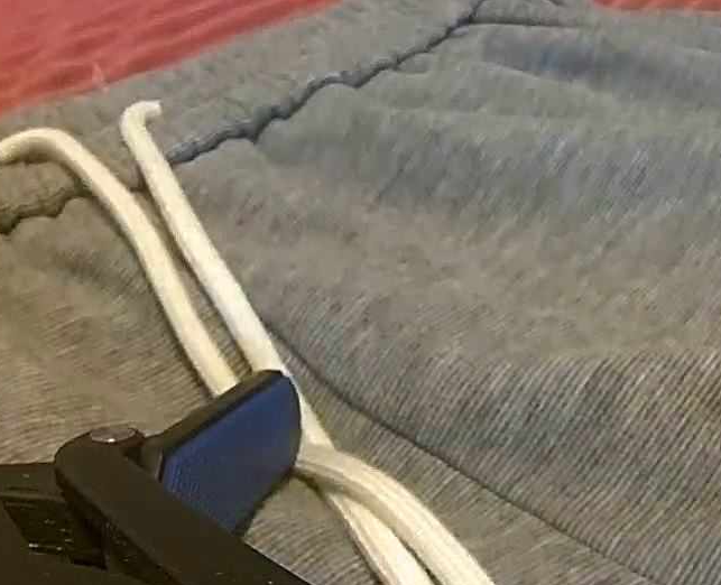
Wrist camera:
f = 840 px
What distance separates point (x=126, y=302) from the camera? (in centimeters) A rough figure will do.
18 centimeters
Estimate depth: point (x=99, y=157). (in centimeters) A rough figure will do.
21 centimeters
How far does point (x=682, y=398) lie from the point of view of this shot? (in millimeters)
151 millimeters
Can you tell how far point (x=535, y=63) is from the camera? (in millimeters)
276 millimeters
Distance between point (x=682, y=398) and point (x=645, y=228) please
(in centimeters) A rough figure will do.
7 centimeters
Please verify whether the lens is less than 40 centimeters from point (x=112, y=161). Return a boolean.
true
